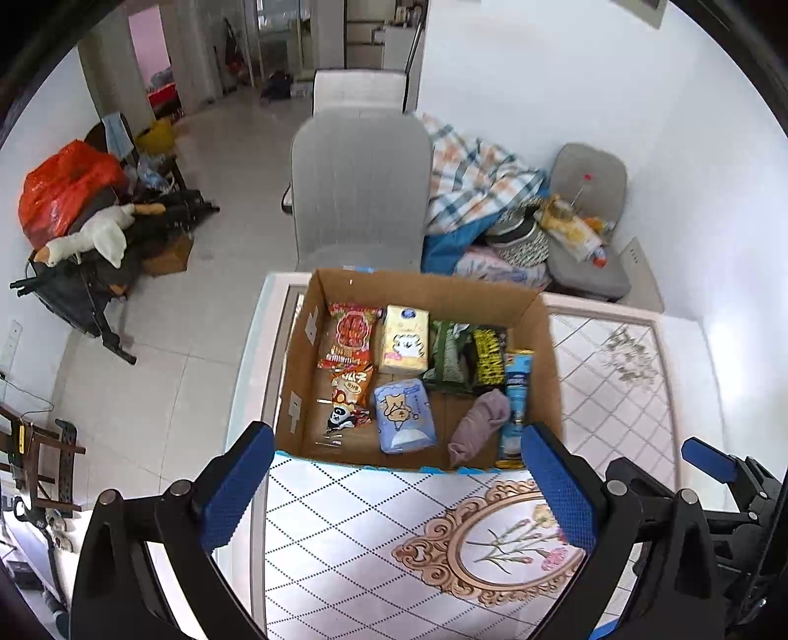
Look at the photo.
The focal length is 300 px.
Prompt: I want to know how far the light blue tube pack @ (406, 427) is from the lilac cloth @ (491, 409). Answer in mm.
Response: 109 millimeters

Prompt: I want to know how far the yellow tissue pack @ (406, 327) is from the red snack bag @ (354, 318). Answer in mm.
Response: 78 millimeters

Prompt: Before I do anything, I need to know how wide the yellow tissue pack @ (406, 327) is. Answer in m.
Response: 0.061 meters

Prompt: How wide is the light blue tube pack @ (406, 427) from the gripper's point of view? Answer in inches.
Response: 2.7 inches

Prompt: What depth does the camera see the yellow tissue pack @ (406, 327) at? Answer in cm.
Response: 41.0 centimeters

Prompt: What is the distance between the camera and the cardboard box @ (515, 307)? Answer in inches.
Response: 16.5 inches

